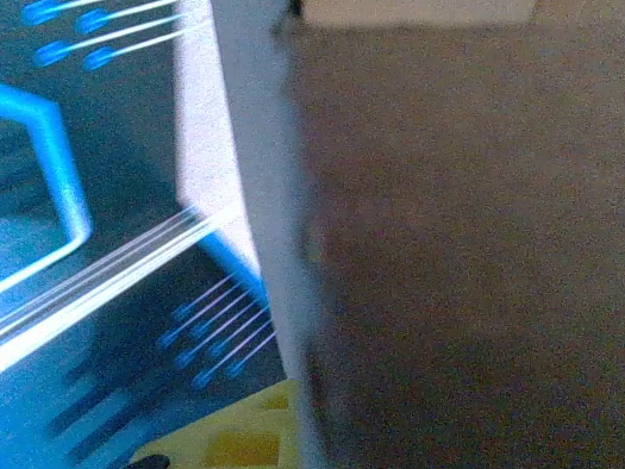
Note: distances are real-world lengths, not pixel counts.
Prompt: How long would a straight line from the spot at pixel <63, 122> to the spot at pixel <1, 302> be? Answer in a sentence.
Response: The real-world distance between the spot at pixel <63, 122> and the spot at pixel <1, 302> is approximately 25.3cm.

Prompt: Give the depth of the spot at pixel <176, 412> relative to the camera. Answer in a sentence.
Response: From where the picture was taken, the spot at pixel <176, 412> is about 58.2cm away.

Prompt: I want the depth gap: how far behind the spot at pixel <141, 143> is the spot at pixel <267, 355>? Answer in a sentence.
Response: The camera's distance to the spot at pixel <267, 355> is greater than its distance to the spot at pixel <141, 143> by 11.5cm.

Prompt: Work out how far the spot at pixel <86, 393> is from the camera's viewpoint. Tell me briefly.
Response: The spot at pixel <86, 393> is at a depth of 57.1cm.

Prompt: what is distance of the spot at pixel <63, 122> to the camera
Answer in a sentence.
Response: The spot at pixel <63, 122> appears at a camera distance of 43.8cm.

